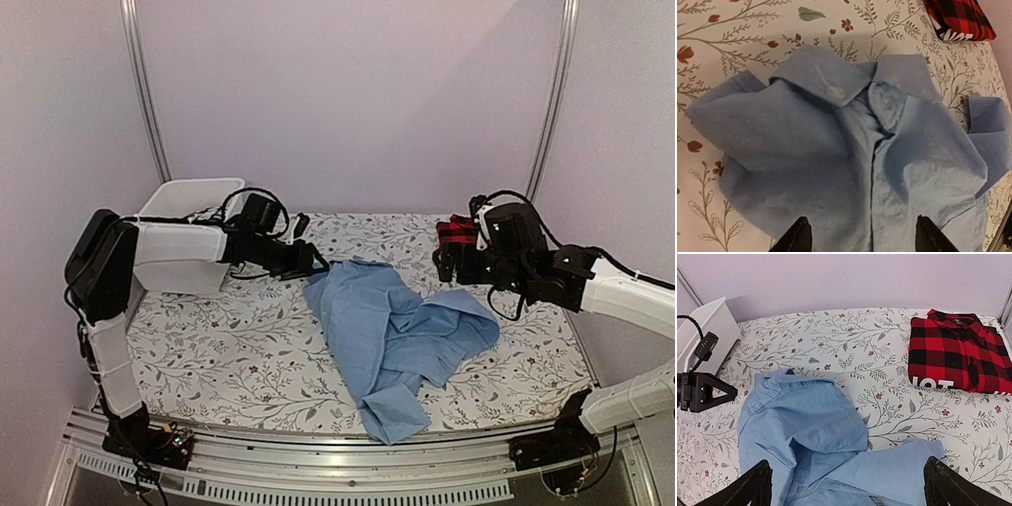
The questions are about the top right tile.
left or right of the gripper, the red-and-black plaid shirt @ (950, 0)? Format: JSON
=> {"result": "right"}
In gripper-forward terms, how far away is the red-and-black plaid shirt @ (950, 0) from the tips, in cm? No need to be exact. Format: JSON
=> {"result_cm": 32}
